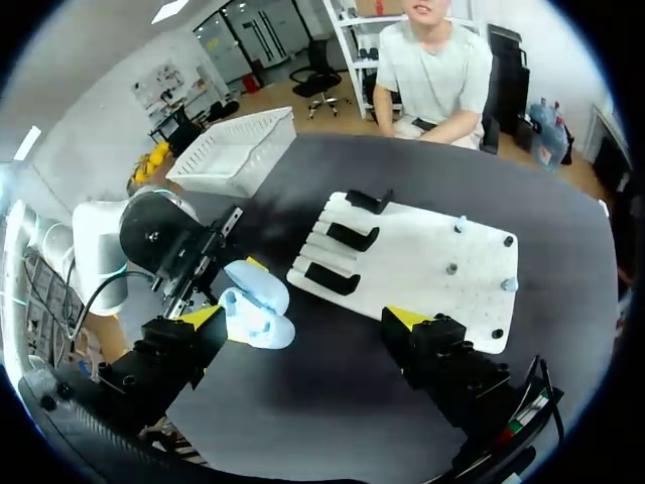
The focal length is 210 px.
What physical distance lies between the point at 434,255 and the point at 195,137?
2.887 metres

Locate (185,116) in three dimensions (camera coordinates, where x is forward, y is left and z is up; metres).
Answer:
(2.259, 1.736, 1.653)

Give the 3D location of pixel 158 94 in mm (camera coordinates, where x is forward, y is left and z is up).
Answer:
(2624, 2921, 2710)

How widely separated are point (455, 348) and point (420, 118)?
92.4cm

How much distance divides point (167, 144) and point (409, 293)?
3.276 metres

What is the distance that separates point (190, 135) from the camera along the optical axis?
7.295ft

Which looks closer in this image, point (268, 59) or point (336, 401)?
point (336, 401)

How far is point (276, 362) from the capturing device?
229 mm

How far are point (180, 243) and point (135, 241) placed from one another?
4.6 cm

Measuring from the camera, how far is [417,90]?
1.927 feet

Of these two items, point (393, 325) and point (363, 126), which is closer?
point (393, 325)

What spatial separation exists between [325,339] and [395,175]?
10.63 inches

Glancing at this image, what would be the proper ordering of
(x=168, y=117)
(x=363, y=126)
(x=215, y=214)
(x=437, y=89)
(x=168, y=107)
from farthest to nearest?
(x=168, y=107) → (x=168, y=117) → (x=363, y=126) → (x=437, y=89) → (x=215, y=214)

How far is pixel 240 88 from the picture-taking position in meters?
3.789

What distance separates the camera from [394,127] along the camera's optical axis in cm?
73.0

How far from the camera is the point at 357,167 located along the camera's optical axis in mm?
364

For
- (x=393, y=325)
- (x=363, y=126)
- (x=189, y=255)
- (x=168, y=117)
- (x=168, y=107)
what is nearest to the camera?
(x=393, y=325)

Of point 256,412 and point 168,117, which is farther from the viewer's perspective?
point 168,117

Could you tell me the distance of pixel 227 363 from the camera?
0.245 meters

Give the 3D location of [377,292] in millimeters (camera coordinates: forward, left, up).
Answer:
(233, -77, -67)

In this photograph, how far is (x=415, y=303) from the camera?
0.210 meters

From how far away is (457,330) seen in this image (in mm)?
66

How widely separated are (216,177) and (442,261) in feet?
1.322
